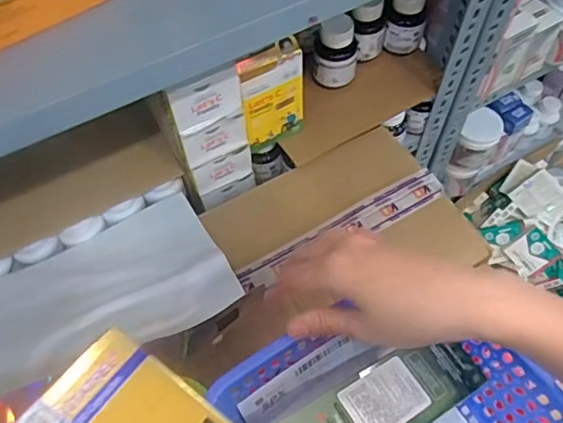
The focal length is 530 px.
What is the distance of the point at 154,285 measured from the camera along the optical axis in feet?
1.86

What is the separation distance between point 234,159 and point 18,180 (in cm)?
26.1

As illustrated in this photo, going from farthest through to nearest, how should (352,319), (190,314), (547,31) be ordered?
(547,31)
(190,314)
(352,319)

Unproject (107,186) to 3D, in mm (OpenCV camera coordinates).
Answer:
(-227, -32, 692)

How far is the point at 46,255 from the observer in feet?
2.06

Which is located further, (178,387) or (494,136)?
(494,136)

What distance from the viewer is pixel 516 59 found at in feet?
2.53

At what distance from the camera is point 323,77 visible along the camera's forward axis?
0.69 metres

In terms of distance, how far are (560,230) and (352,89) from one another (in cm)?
65.1

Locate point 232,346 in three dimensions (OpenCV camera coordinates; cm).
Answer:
(-4.4, 11.9, 47.0)

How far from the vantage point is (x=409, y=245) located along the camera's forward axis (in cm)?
59.8

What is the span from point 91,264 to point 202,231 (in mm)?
135

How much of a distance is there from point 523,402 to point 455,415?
5.9cm

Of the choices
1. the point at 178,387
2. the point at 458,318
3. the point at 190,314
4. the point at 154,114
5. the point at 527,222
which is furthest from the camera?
the point at 527,222

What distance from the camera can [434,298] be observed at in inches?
11.44

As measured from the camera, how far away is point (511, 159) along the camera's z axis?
1.13 meters

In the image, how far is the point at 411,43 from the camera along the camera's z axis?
0.70m

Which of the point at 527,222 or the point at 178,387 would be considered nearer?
the point at 178,387

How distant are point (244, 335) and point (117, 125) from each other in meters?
0.33

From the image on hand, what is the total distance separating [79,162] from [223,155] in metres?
0.19

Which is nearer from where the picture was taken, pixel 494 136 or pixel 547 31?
pixel 547 31

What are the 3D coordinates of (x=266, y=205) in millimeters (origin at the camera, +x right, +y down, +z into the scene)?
(-18, -7, 636)

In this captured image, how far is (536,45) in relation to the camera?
2.539 feet
